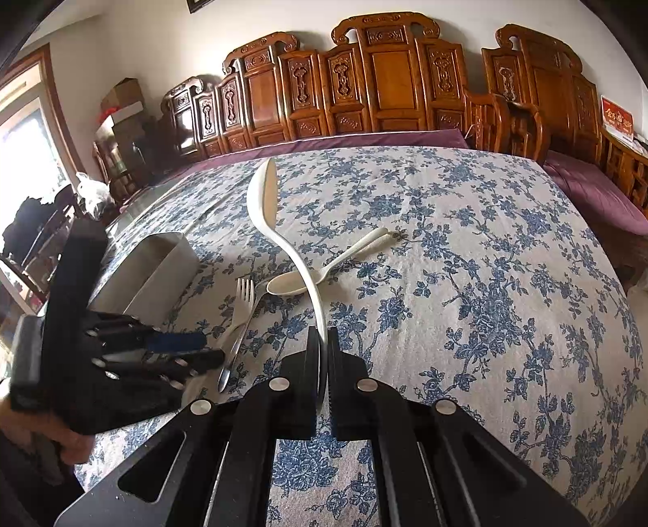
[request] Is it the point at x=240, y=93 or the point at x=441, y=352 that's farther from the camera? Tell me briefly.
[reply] The point at x=240, y=93 is the more distant one.
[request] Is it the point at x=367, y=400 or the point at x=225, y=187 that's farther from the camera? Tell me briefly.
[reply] The point at x=225, y=187 is the more distant one.
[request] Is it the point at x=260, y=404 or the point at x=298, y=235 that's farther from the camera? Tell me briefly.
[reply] The point at x=298, y=235 is the more distant one.
